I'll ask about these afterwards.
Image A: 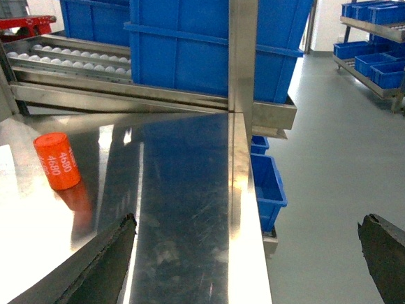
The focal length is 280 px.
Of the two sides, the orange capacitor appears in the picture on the left.
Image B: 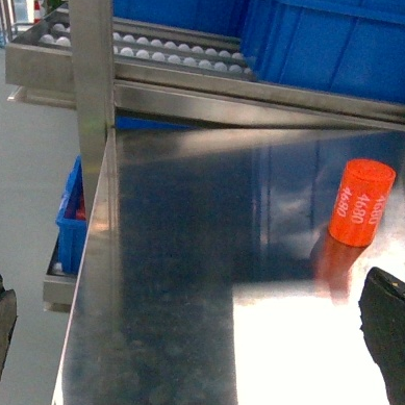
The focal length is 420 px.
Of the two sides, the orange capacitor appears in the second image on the right.
